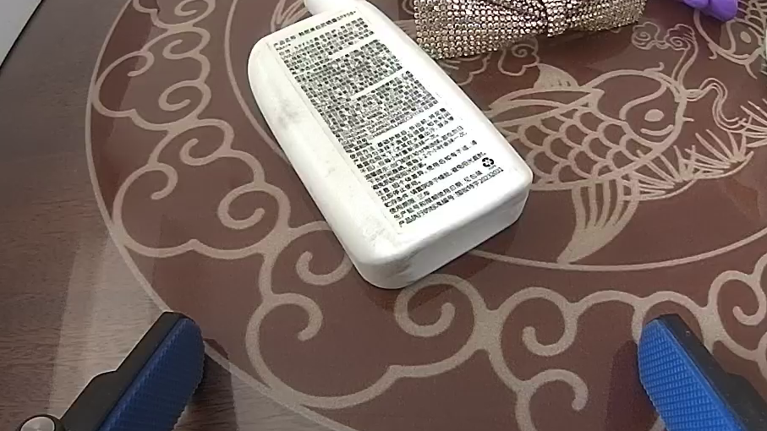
In the photo, compared with the white bottle, is the rhinestone bow down or up?
A. down
B. up
=> B. up
Is the white bottle too wide to fit between gripper fingers opened all the way to 2 cm?
A. Yes
B. No
=> A. Yes
